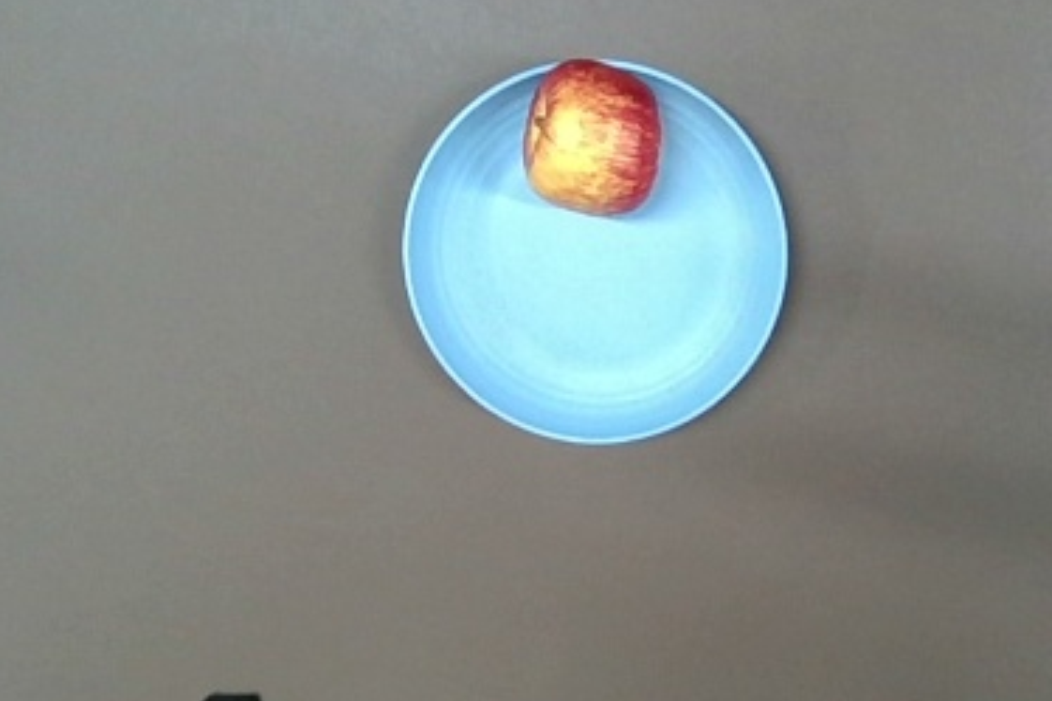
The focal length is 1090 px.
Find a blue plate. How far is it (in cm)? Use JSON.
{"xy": [586, 327], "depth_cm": 59.8}
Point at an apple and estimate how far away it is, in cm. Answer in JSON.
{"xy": [594, 130], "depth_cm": 51.5}
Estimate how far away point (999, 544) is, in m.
0.621
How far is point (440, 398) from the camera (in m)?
0.615
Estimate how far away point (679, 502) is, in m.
0.623
